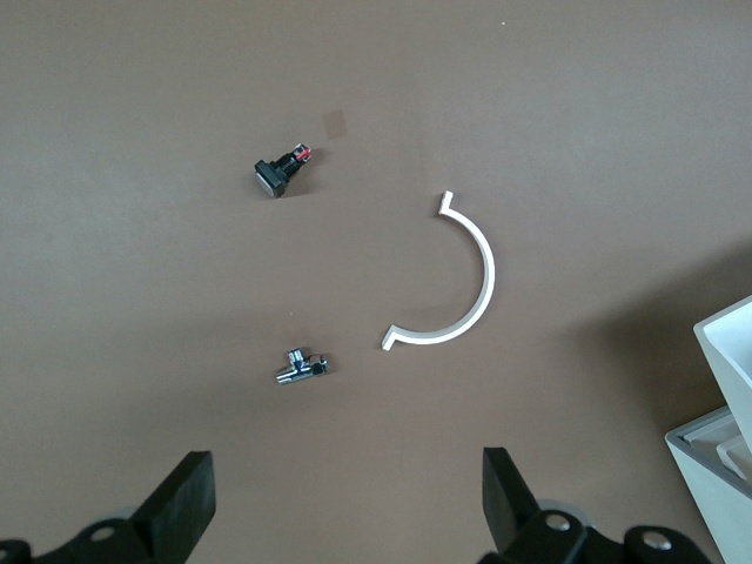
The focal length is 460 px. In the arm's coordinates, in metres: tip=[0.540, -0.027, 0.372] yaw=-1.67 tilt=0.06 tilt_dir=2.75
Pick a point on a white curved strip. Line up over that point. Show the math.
White curved strip: pixel (395, 334)
Going straight down, the gripper lands at: (377, 292)
Error right in the picture ≈ 0.021 m
Error up in the picture ≈ -0.046 m
Picture right, in the arm's axes = (cos(yaw), sin(yaw)) = (cos(-1.67), sin(-1.67)) = (-0.099, -0.995)
Picture up, in the arm's axes = (-sin(yaw), cos(yaw)) = (0.995, -0.099)
Move = error right · picture right + error up · picture up = 0.021 · (-0.099, -0.995) + (-0.046) · (0.995, -0.099) = (-0.048, -0.016) m
New position = tip + move = (0.540, -0.027) + (-0.048, -0.016) = (0.492, -0.043) m
Distance to move = √((-0.048)² + (-0.016)²) = 0.051 m
Lined up already (within 0.02 m)? 0.051 ≥ 0.02, so no
